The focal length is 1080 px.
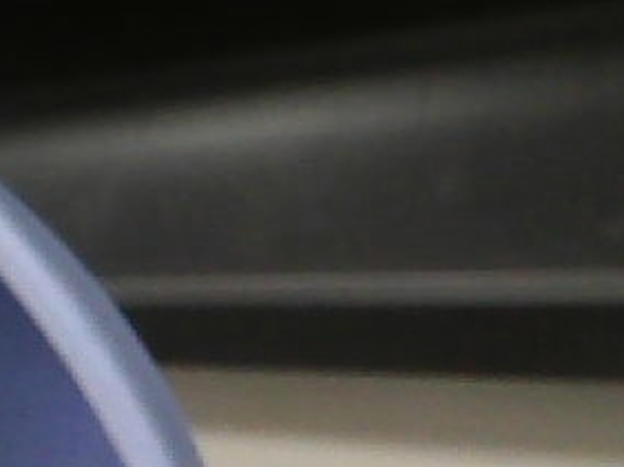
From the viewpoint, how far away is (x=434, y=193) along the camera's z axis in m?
0.333

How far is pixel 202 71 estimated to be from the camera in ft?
1.276

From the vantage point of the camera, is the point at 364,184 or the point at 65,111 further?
the point at 65,111

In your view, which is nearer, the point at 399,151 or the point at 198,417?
the point at 399,151

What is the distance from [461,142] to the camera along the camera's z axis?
33.9cm

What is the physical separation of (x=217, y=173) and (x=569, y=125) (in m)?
0.119

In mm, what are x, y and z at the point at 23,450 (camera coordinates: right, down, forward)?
(-37, 28, 136)

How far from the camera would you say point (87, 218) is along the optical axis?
39.2 cm

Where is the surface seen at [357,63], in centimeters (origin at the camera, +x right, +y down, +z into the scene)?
(1.5, -5.6, 36.3)

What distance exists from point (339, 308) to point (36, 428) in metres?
0.197

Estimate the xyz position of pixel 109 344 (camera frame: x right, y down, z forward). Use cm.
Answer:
(-1.7, 0.9, 8.8)

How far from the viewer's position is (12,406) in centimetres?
13.5

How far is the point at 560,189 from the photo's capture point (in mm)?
317

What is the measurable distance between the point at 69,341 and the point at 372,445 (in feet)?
0.988

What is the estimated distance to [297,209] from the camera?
35.2 cm

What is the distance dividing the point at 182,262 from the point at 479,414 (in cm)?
11.1

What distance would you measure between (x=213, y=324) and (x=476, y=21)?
0.123 metres

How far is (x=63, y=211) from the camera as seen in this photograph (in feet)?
1.313

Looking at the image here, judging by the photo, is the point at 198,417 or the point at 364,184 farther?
the point at 198,417

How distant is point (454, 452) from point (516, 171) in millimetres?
99

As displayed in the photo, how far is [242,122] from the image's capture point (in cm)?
38.2
